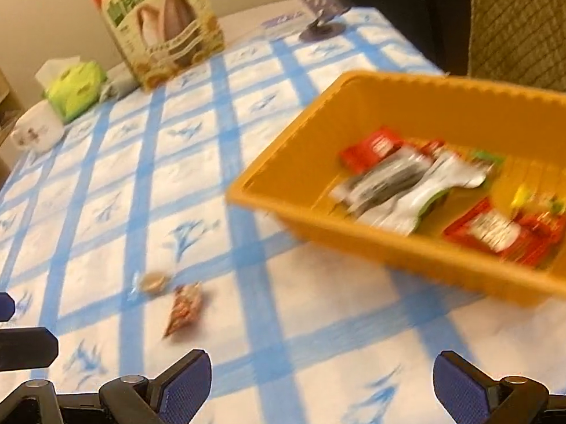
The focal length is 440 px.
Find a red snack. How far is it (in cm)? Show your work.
Pixel: (360, 157)
Edge pixels: (346, 166), (397, 135)
Apparent span = sqrt((397 - 346)^2 + (166 - 135)^2) = 60 px
Real span: about 5.8 cm
Depth = focal length * real span / apparent span = 440 * 5.8 / 60 = 42.5 cm
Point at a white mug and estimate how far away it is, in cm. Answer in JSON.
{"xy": [38, 131], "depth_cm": 69.2}
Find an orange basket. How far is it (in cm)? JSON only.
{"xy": [554, 141], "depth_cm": 34.6}
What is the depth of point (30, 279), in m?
0.459
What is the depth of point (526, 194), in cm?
33.3
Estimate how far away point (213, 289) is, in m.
0.366
